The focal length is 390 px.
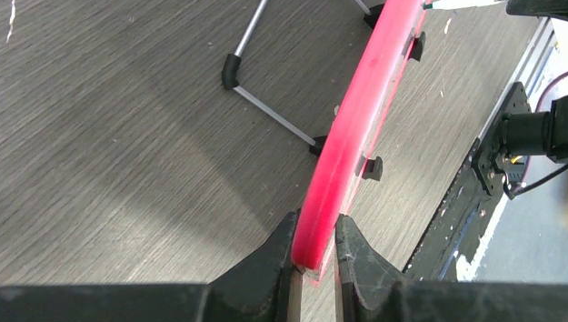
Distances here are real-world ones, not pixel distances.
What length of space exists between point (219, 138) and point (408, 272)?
270mm

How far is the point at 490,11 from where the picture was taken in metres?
0.554

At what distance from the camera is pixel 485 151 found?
52.2 cm

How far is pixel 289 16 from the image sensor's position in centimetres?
33.4

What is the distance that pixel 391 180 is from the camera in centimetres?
41.2

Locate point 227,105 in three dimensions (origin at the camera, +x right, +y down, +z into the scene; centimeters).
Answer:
(-4.1, -4.0, 29.8)

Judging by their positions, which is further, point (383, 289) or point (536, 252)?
point (536, 252)

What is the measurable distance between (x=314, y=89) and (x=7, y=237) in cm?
24.0

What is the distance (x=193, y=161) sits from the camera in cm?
28.2

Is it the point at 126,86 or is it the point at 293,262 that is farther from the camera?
the point at 126,86

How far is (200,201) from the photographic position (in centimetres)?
28.5

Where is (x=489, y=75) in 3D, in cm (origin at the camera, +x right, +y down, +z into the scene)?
(30.1, -12.6, 55.0)

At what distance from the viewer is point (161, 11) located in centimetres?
27.1

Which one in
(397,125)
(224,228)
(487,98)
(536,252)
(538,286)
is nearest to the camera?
(538,286)

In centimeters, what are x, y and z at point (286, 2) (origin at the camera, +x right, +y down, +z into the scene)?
(0.3, -13.2, 33.2)

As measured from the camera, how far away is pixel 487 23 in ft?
1.799

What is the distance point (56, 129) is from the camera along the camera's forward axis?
0.235 metres

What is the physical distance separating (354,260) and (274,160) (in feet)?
0.763

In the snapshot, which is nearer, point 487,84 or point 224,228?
point 224,228

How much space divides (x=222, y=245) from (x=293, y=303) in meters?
0.198

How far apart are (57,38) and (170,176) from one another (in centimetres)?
10.1

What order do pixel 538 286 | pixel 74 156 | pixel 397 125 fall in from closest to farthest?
pixel 538 286 → pixel 74 156 → pixel 397 125

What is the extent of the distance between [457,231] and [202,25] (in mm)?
395
